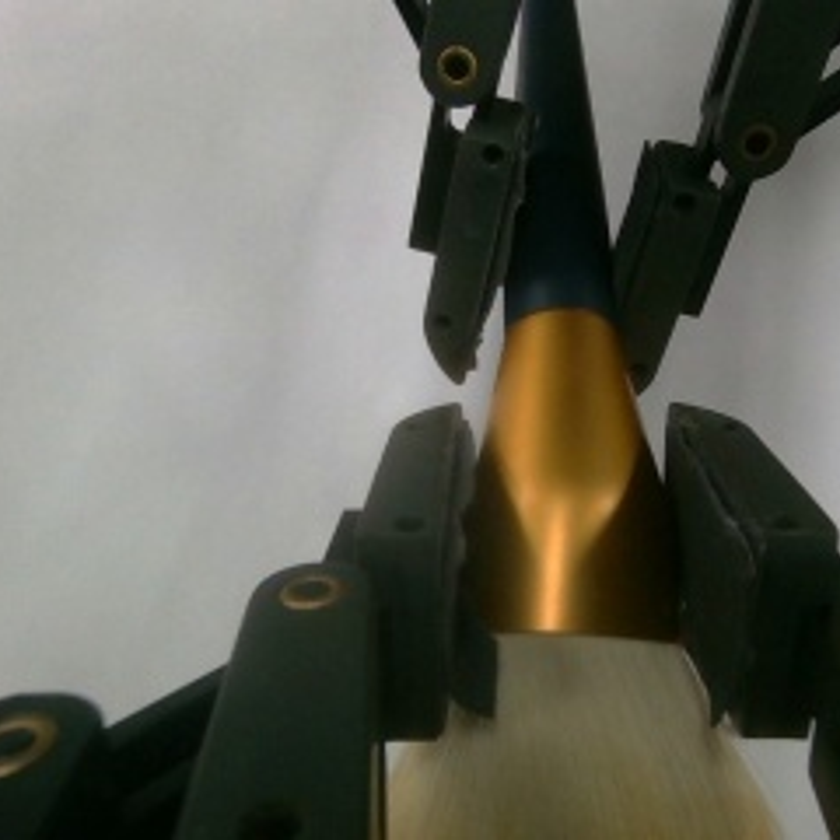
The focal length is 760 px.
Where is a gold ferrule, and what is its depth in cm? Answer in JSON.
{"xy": [572, 572], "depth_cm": 7.6}
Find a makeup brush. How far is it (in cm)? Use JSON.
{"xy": [600, 761], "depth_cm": 7.0}
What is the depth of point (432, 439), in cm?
8.8
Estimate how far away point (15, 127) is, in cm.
19.8
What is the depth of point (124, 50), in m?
0.218
